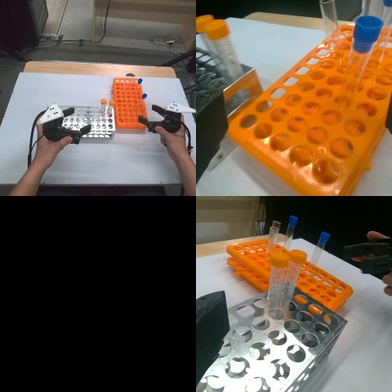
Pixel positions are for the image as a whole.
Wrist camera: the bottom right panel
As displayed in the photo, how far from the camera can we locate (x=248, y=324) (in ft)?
0.578

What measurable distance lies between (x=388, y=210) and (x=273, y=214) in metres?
0.839

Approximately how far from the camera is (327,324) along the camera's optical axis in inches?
8.00

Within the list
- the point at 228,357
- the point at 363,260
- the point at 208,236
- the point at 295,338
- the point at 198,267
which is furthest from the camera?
the point at 208,236

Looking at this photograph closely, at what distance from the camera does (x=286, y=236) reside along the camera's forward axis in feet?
1.187

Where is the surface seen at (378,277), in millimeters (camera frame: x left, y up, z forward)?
(-519, 103, 1079)

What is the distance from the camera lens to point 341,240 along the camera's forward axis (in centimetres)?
119.9

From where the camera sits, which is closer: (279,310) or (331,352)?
(279,310)

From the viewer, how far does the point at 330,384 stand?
0.741ft

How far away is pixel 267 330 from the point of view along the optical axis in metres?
0.176

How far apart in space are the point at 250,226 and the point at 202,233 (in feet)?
2.159

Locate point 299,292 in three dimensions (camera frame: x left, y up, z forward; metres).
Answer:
(-0.007, 0.003, 0.245)

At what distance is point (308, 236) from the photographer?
4.566 ft

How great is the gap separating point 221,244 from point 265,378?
467mm

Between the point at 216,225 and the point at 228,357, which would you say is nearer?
the point at 228,357

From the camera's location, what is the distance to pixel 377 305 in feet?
1.328

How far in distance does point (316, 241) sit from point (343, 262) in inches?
33.35
